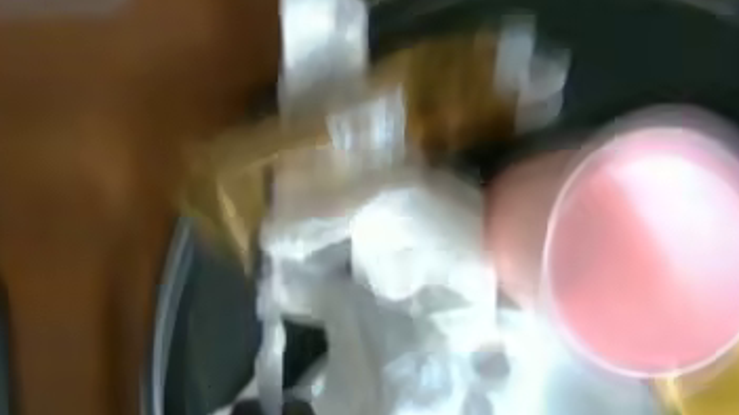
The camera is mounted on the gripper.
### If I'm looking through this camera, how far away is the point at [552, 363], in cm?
It's about 29.8 cm away.

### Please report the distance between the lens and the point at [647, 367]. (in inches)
The depth is 8.9 in.

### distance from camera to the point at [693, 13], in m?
The depth is 0.315 m.

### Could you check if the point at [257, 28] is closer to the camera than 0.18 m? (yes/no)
no

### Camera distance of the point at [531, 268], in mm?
I'd estimate 230 mm.

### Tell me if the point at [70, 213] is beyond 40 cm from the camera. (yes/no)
no

